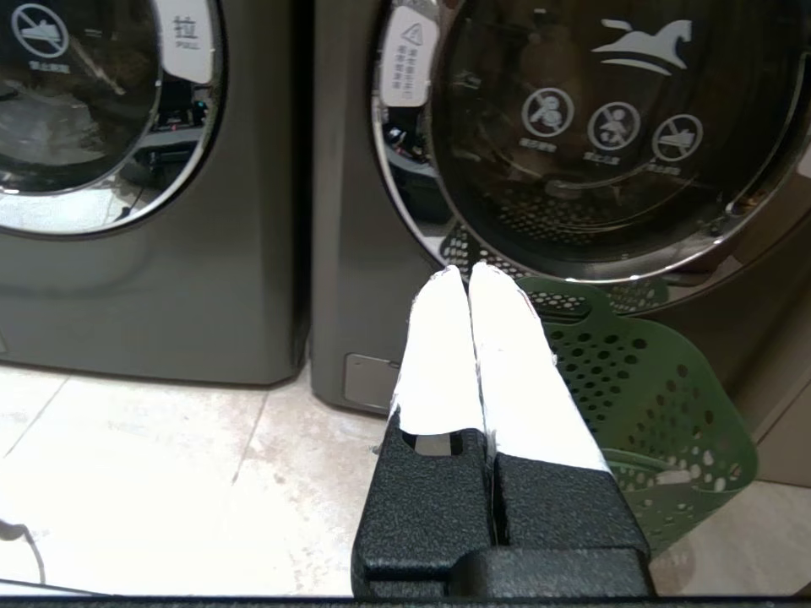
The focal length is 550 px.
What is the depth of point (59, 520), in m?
0.726
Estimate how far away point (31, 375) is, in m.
0.899
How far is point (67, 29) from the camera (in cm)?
58.4
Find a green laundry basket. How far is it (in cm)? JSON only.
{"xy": [657, 408], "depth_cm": 76.1}
